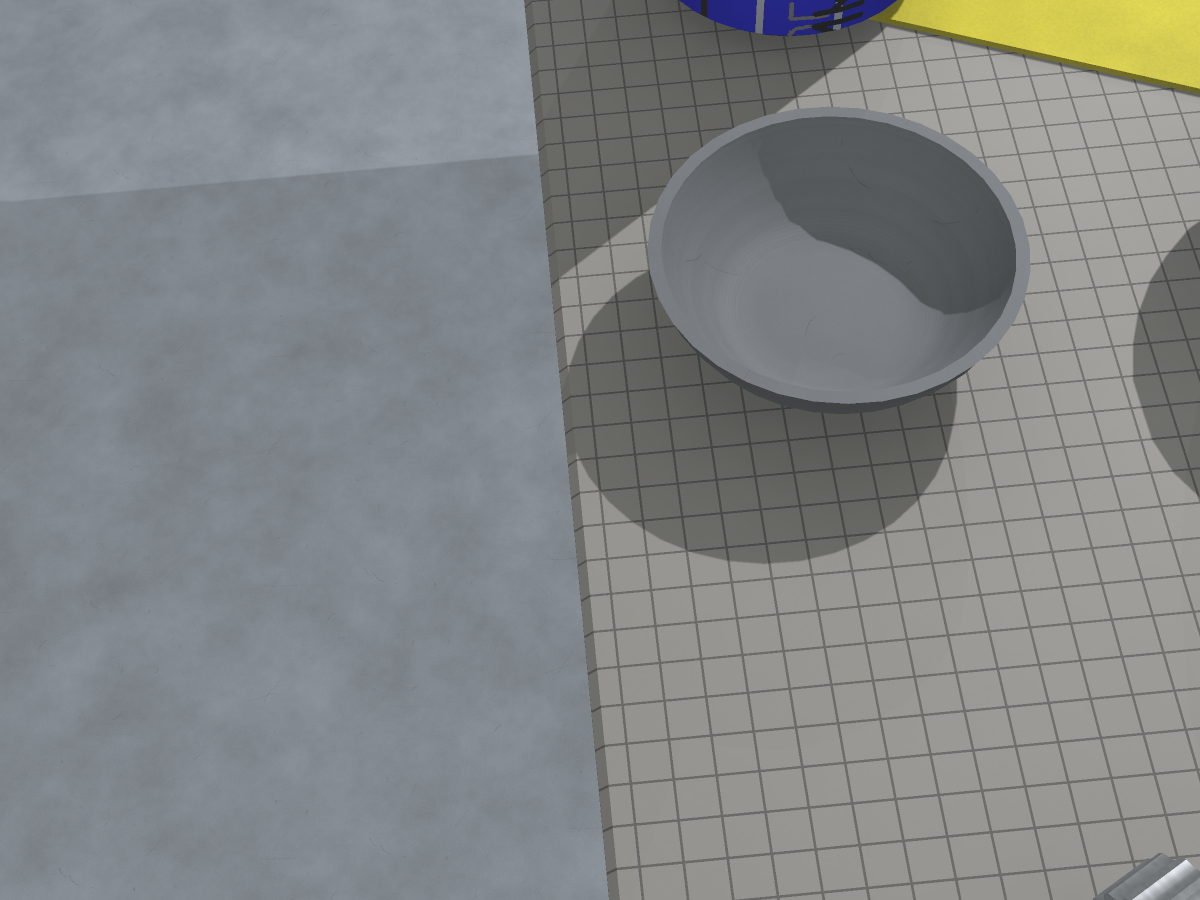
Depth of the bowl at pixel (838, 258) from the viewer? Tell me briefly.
Roughly 16.3 in.

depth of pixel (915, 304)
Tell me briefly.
Roughly 16.0 in from the viewpoint.

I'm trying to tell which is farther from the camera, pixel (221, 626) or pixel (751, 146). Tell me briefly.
Pixel (221, 626) is farther.

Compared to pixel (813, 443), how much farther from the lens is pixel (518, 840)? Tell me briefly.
It's 31.7 in farther away.

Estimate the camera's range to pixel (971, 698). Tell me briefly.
Pixel (971, 698) sits about 14.1 in away.

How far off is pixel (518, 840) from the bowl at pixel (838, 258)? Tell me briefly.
My estimate is 33.4 in.

